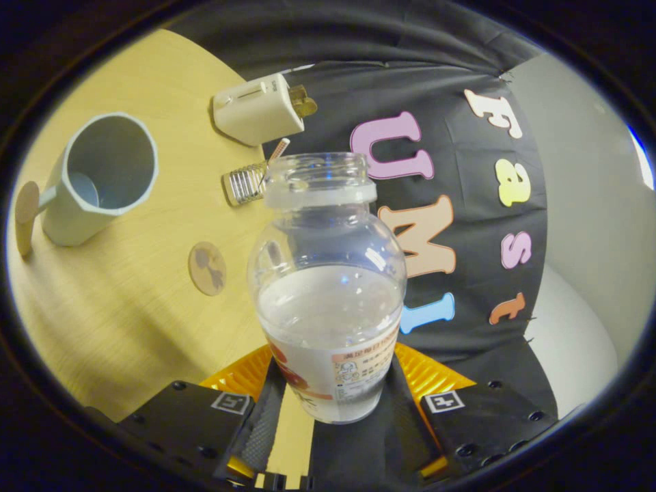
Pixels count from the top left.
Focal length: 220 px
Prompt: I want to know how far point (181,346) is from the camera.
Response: The camera is 18.6 cm from point (181,346).

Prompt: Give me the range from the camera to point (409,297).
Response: The camera is 87.1 cm from point (409,297).

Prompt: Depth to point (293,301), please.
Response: Somewhere near 7.9 cm.

